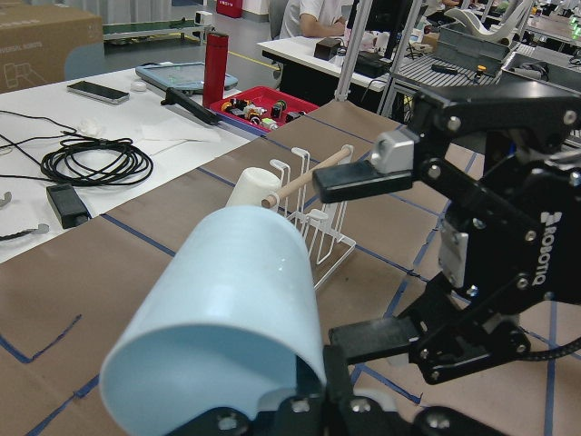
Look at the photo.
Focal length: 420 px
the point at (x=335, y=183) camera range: 17.3 cm
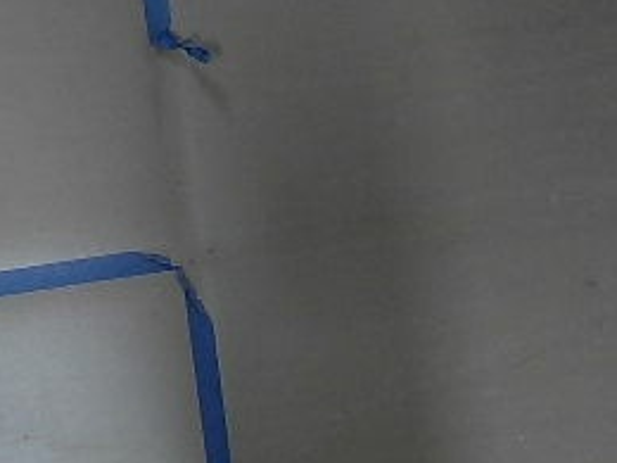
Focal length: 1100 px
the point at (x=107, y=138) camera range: 43.8 cm
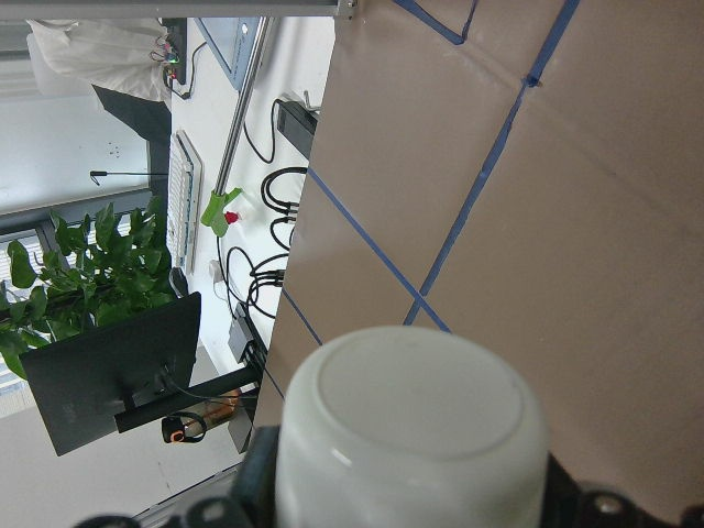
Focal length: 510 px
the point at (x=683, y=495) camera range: 36.9 cm
